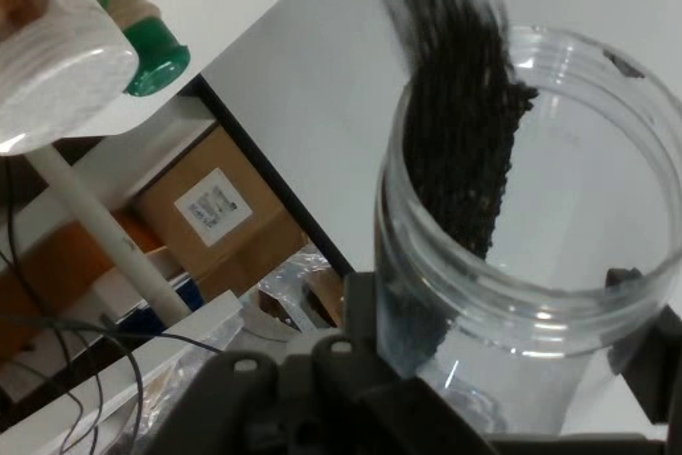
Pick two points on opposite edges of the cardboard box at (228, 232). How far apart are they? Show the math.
Physical size ≈ 23.3 cm
Edge pixels: (175, 164), (262, 275)
Size in pixels = √((262 − 175)² + (275 − 164)²) = 141 px
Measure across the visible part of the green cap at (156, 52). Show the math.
Physical size ≈ 3.6 cm
Edge pixels: (154, 17), (159, 90)
Size in pixels = √((159 − 154)² + (90 − 17)²) = 73 px
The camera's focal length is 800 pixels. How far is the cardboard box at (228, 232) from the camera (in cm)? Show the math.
Depth = focal length × physical size / size in pixels = 800 × 23.3 / 141 = 132.2 cm
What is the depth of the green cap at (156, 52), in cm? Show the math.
Depth = focal length × physical size / size in pixels = 800 × 3.6 / 73 = 39.5 cm
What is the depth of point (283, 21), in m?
1.07
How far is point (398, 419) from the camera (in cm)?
11.0
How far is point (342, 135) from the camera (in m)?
1.07
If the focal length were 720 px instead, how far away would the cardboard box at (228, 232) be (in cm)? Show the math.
Depth = focal length × physical size / size in pixels = 720 × 23.3 / 141 = 119.0 cm
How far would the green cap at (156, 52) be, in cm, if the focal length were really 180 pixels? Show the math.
Depth = focal length × physical size / size in pixels = 180 × 3.6 / 73 = 8.9 cm
